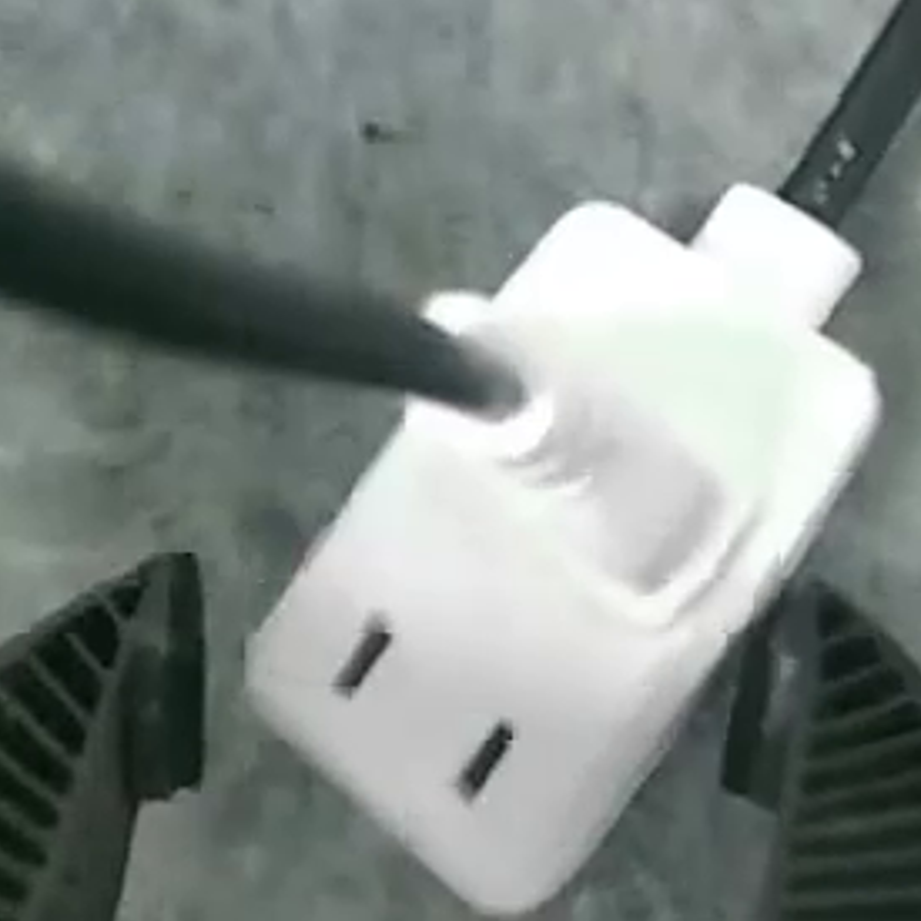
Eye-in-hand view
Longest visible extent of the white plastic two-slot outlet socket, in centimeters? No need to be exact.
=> approx. 6 cm
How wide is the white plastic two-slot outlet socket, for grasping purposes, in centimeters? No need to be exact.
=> approx. 3 cm
